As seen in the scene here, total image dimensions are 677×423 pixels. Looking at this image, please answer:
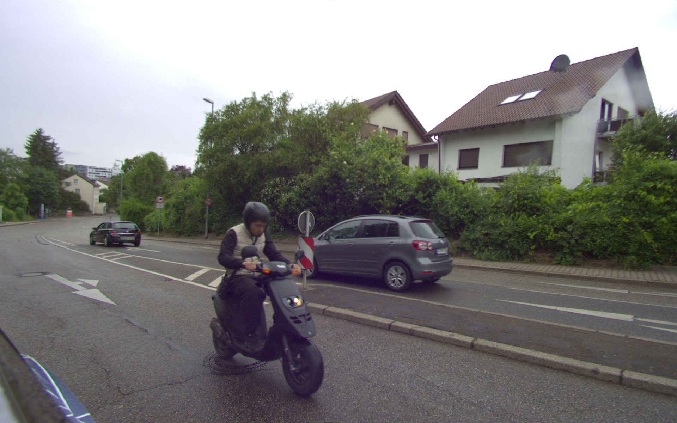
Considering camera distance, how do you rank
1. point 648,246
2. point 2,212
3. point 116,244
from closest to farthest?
point 648,246, point 116,244, point 2,212

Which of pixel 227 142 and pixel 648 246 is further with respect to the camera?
pixel 227 142

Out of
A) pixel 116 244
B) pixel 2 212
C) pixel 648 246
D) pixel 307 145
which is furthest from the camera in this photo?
pixel 2 212

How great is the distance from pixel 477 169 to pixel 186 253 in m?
18.5

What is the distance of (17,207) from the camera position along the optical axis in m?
68.1

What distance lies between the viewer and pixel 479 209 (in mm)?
13859

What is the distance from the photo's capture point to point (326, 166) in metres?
17.8

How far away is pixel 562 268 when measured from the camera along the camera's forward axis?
10819mm

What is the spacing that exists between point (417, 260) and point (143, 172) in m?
49.0

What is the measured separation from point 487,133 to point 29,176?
311ft

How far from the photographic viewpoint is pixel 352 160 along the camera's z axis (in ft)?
59.7

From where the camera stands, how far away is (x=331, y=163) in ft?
54.2

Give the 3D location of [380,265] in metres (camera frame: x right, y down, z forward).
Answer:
(1.01, 1.15, 7.56)

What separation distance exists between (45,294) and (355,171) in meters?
12.6

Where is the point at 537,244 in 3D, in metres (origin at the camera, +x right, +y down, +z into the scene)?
(7.11, 1.15, 12.26)

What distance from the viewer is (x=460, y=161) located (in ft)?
82.0

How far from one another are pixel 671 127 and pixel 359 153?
12.6 meters

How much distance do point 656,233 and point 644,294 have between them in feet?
5.80

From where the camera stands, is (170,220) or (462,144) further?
(170,220)

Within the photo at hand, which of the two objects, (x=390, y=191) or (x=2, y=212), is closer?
(x=390, y=191)

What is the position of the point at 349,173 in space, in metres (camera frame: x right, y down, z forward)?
(0.81, -1.76, 17.32)

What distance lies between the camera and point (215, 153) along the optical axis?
23765 mm

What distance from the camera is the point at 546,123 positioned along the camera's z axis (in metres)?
19.9
